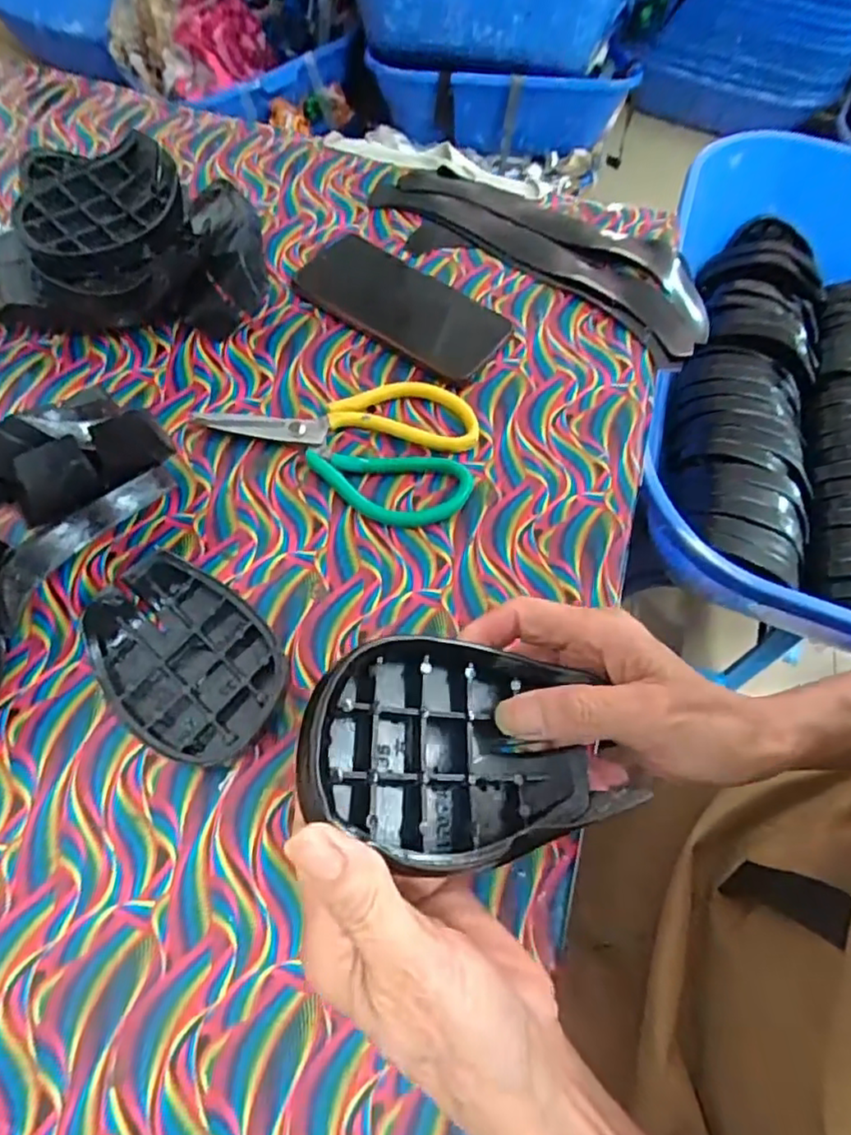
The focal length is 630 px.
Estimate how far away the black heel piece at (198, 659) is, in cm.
34.4
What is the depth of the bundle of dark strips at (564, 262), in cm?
53.0
